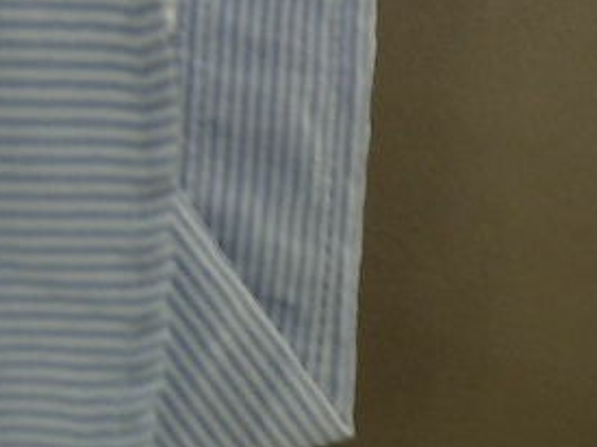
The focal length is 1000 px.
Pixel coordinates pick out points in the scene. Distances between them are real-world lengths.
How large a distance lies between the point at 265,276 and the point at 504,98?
0.060 meters

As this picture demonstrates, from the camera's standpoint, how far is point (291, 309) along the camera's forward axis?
18.6 cm

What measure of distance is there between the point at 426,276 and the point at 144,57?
0.216ft

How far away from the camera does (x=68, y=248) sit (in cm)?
16.9

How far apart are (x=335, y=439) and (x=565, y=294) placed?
0.056 metres

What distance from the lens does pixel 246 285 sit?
7.28 inches

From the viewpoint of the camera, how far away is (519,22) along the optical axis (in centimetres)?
20.2

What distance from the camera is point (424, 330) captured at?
0.193 meters

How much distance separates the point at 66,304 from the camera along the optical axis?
168 millimetres

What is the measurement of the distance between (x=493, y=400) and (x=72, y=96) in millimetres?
95

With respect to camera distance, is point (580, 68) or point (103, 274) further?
point (580, 68)

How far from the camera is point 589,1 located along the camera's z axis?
0.204m

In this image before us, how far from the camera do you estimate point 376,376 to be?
0.628 feet

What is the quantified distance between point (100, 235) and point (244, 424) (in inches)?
1.59

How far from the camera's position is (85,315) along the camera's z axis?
16.8cm

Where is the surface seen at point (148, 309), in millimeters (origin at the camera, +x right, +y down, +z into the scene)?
(-24, 14, 169)

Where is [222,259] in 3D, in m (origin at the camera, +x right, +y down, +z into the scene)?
(-0.013, 0.006, 0.180)

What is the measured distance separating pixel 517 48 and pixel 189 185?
0.071 m

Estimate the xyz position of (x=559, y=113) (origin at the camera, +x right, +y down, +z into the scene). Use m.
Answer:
(0.053, -0.022, 0.201)
